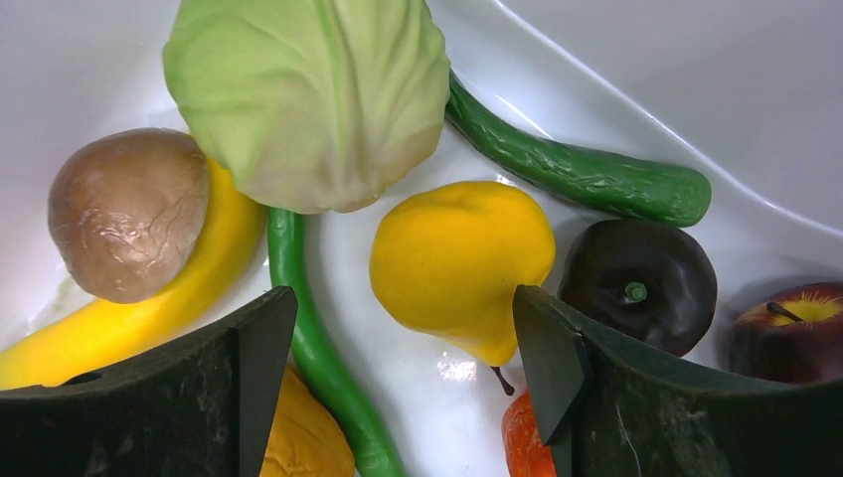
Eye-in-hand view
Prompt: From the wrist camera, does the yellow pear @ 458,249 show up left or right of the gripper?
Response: right

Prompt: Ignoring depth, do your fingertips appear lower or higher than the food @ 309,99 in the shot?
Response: The fingertips are lower in the shot.

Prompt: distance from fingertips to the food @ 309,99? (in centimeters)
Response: Roughly 7.0 centimeters.

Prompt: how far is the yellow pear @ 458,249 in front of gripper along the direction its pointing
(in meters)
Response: Roughly 0.013 meters ahead of the tips.

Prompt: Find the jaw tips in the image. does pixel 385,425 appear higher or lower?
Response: In the image, pixel 385,425 appears lower than the jaw tips.

